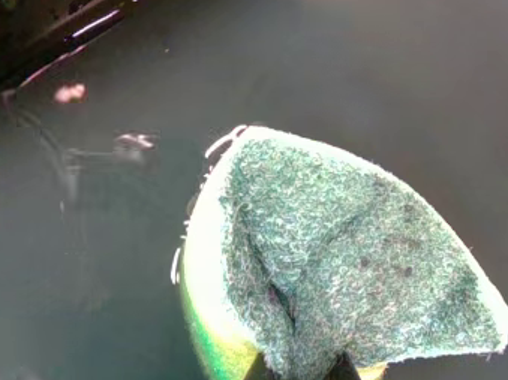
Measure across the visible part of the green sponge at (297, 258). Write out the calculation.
Real span ~ 5.3 cm
Edges: (226, 151), (378, 379)
Span in the image = sqrt((378 - 226)**2 + (379 - 151)**2) = 274 px
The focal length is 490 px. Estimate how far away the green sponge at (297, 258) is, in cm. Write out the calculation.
Depth = focal length * real span / span in the image = 490 * 5.3 / 274 = 9.5 cm
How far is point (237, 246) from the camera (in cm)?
9.0
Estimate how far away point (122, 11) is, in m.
0.101
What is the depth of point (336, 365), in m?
0.085
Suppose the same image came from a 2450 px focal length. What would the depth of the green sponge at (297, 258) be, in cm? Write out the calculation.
Depth = focal length * real span / span in the image = 2450 * 5.3 / 274 = 47.4 cm
